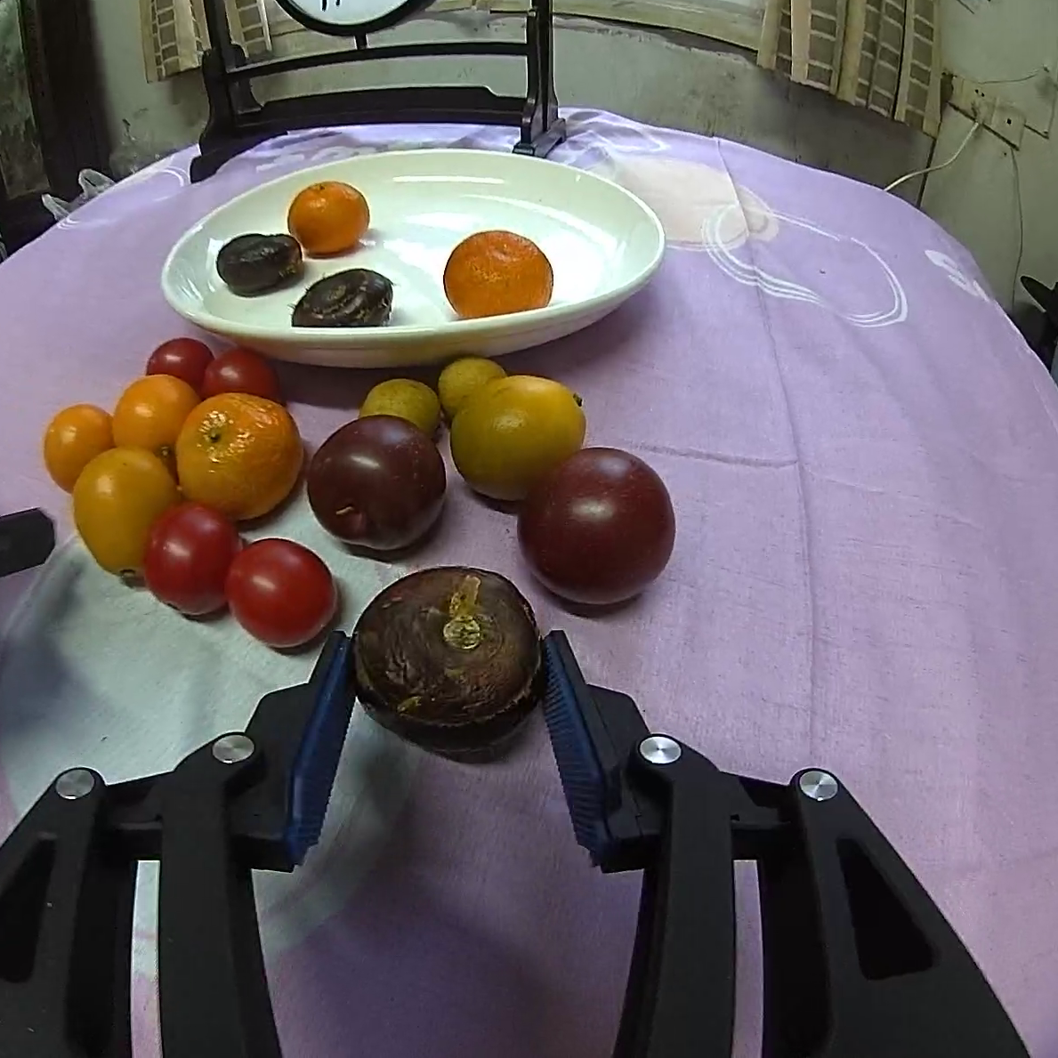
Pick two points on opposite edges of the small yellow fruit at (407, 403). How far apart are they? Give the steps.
Physical size ≈ 2.4 cm
Edges: (368, 392), (439, 413)
Size in pixels = √((439 − 368)² + (413 − 392)²) = 74 px
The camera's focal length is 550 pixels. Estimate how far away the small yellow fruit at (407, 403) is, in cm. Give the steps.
Distance from the camera = focal length × physical size / size in pixels = 550 × 2.4 / 74 = 17.8 cm
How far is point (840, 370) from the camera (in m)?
0.204
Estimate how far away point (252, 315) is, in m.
0.239
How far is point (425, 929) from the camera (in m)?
0.097
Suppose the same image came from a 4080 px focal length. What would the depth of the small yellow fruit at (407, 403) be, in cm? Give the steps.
Distance from the camera = focal length × physical size / size in pixels = 4080 × 2.4 / 74 = 132.3 cm
